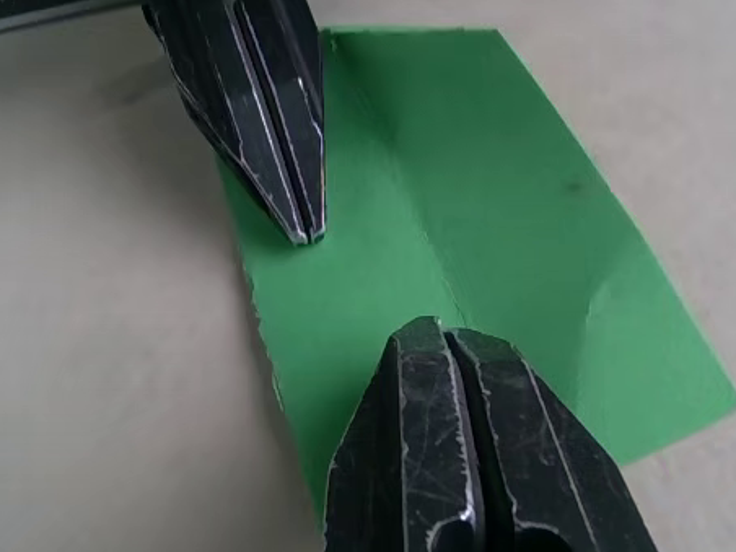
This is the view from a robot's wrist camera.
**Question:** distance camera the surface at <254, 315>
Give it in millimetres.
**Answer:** 128 mm

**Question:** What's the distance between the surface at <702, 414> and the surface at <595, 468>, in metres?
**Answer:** 0.048 m

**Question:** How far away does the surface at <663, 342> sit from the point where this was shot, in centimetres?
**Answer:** 10.7 cm

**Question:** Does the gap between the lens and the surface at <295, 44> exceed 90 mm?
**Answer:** Yes

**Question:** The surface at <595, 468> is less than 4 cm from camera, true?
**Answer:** No

